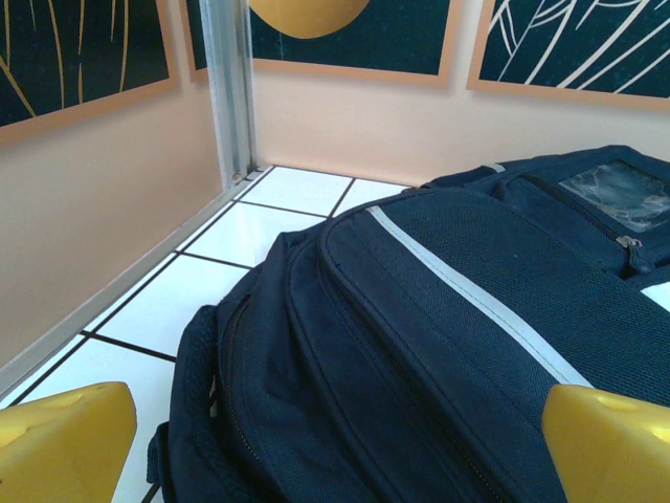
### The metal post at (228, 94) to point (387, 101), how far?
179 mm

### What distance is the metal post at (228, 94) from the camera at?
467 mm

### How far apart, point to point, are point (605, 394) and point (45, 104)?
353 mm

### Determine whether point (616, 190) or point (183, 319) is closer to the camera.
Point (183, 319)

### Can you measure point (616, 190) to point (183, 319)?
356 mm

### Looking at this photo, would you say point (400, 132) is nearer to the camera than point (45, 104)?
No

